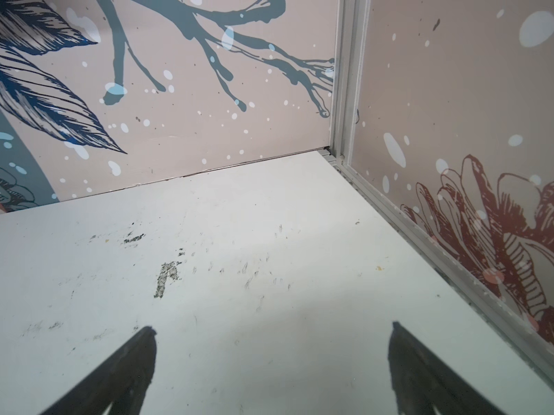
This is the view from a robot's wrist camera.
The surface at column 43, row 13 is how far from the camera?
Roughly 31.3 cm.
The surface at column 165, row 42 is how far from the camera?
Roughly 36.4 cm.
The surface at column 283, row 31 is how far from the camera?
Roughly 39.4 cm.
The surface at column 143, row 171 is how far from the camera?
Roughly 45.4 cm.
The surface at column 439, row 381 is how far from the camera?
Roughly 6.8 cm.
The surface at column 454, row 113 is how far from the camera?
Roughly 27.1 cm.
